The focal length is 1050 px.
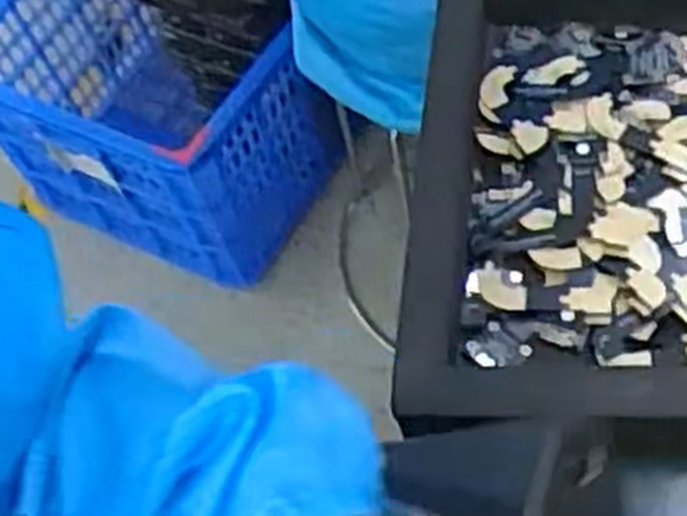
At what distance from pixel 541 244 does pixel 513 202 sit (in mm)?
23

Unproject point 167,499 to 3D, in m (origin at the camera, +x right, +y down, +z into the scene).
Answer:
(-0.052, 0.072, 0.316)

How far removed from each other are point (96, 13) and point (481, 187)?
105.9 cm

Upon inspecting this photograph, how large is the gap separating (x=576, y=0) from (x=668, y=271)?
0.464ft

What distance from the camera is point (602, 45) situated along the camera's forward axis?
18.15 inches

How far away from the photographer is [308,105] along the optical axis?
1304 millimetres

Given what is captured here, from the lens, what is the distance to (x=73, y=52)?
4.502 ft

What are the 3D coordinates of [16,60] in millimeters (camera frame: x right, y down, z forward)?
(-371, -222, 1301)

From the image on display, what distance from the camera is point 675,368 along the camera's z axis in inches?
14.21

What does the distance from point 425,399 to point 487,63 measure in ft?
0.566

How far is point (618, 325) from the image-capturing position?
38.8 centimetres

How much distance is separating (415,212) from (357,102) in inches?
18.01

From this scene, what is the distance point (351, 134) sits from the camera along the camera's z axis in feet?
4.487

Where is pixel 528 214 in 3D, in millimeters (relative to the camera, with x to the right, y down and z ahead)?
(76, -18, 423)

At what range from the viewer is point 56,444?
0.348 metres

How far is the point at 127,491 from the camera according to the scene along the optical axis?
33.5 centimetres

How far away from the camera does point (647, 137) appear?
42.6 centimetres
